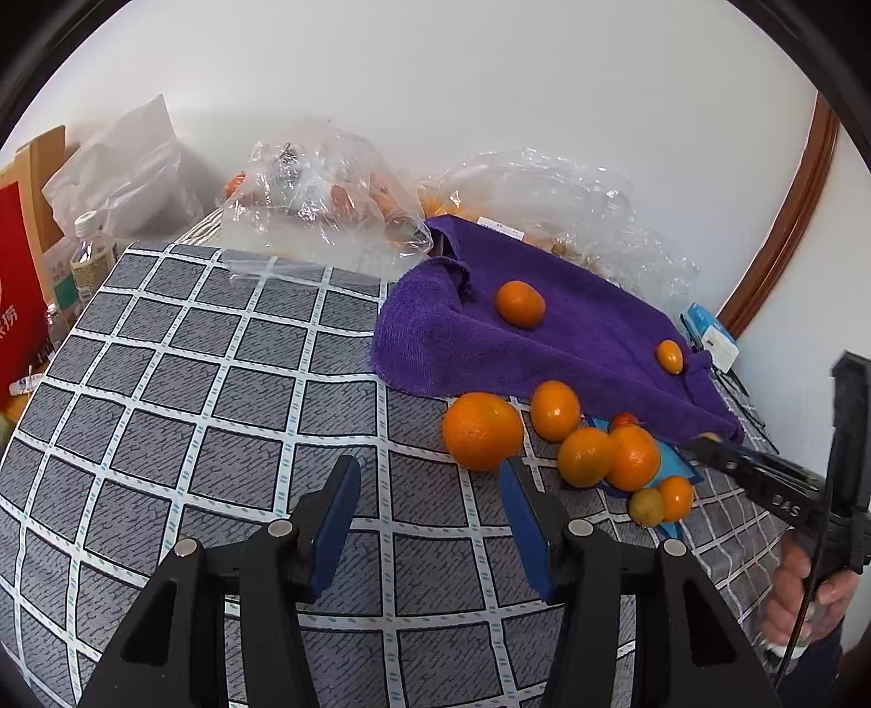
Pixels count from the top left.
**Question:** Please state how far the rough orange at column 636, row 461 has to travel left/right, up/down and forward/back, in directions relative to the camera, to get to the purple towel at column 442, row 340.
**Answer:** Left by 11.0 centimetres, up by 6.6 centimetres, forward by 1.3 centimetres

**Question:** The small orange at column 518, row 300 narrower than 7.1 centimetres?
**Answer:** Yes

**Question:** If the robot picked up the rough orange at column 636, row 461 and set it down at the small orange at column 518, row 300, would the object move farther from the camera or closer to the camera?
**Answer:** Farther

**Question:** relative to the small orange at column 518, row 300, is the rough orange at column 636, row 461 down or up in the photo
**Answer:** Down

